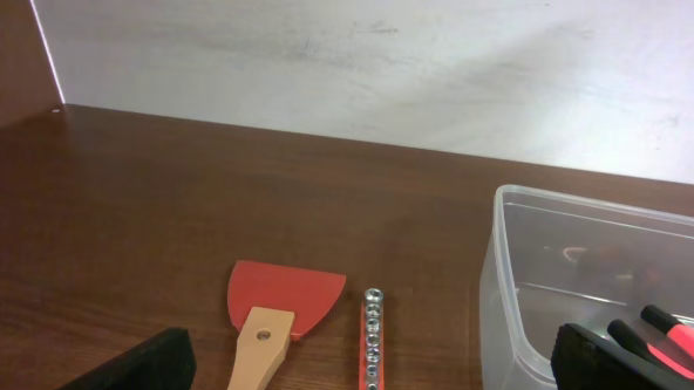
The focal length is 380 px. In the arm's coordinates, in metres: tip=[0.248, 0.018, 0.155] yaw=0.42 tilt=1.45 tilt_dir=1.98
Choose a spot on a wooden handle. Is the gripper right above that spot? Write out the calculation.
Wooden handle: pixel (264, 334)
Going straight down, the gripper lands: below the picture
Offset right in the picture ≈ -0.064 m
Offset up in the picture ≈ 0.121 m
Picture right, in the arm's axes = (cos(yaw), sin(yaw)) = (cos(0.42), sin(0.42)) = (0.913, 0.408)
Picture up, in the arm's axes = (-sin(yaw), cos(yaw)) = (-0.408, 0.913)
Move = offset right × picture right + offset up × picture up = -0.064 × (0.913, 0.408) + 0.121 × (-0.408, 0.913) = (-0.108, 0.084) m
Target = tip + move = (0.248, 0.018) + (-0.108, 0.084) = (0.140, 0.102) m
Length of the move = √((-0.108)² + 0.084²) = 0.137 m
Lined up (within 0.02 m)? 0.137 ≥ 0.02, so no
